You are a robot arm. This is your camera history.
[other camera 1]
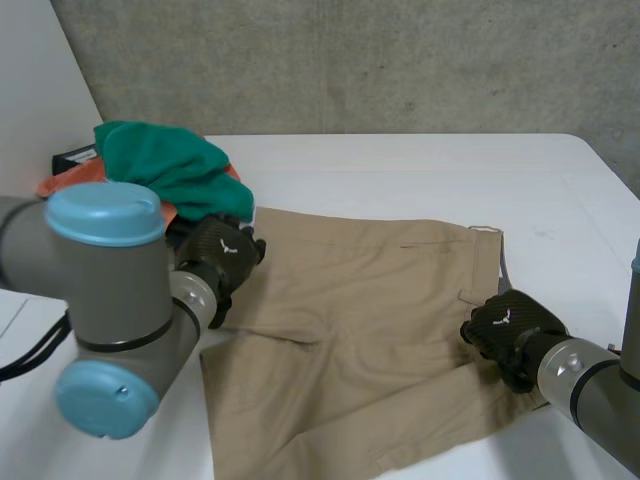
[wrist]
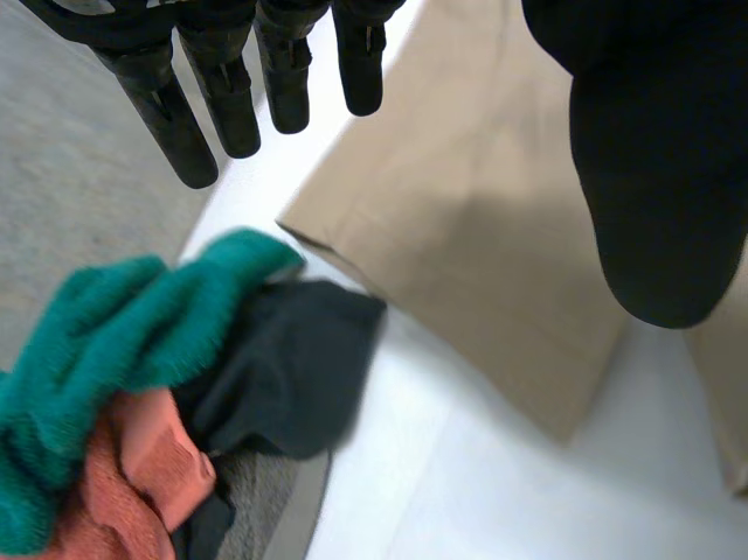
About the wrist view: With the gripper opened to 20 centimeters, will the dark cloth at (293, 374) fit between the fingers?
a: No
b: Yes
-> b
